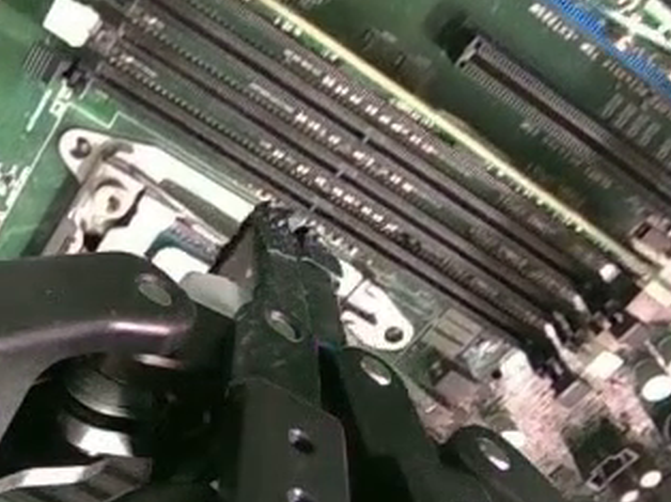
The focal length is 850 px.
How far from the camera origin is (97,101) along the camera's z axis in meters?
0.192

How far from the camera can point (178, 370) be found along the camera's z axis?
10.8 cm

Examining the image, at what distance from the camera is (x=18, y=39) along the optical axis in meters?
0.184

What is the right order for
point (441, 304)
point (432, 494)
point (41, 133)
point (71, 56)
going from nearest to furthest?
point (432, 494) < point (71, 56) < point (41, 133) < point (441, 304)

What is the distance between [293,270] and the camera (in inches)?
5.59

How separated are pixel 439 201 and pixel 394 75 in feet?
0.104

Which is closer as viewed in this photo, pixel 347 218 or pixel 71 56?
pixel 71 56

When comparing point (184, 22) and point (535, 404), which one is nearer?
point (184, 22)

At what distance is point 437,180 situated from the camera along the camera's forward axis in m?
0.208

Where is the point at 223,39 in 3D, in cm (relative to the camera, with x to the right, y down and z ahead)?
(-2.4, -4.5, 18.5)

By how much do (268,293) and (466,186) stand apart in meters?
0.093

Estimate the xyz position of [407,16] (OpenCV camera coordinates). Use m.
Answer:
(0.015, -0.050, 0.191)

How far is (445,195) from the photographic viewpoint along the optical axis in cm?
20.7

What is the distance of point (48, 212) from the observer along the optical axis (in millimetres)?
203

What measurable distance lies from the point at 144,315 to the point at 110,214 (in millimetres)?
99

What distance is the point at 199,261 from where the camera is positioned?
206 mm

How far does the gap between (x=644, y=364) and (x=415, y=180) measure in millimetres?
86

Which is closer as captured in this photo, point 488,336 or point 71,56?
point 71,56

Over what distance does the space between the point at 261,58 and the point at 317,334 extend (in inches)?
3.18

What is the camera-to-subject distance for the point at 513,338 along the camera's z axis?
0.744ft

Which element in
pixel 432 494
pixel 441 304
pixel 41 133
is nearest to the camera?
pixel 432 494

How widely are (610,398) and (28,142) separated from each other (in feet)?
0.556

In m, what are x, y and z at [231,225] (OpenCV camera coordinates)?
(-0.026, -0.006, 0.208)
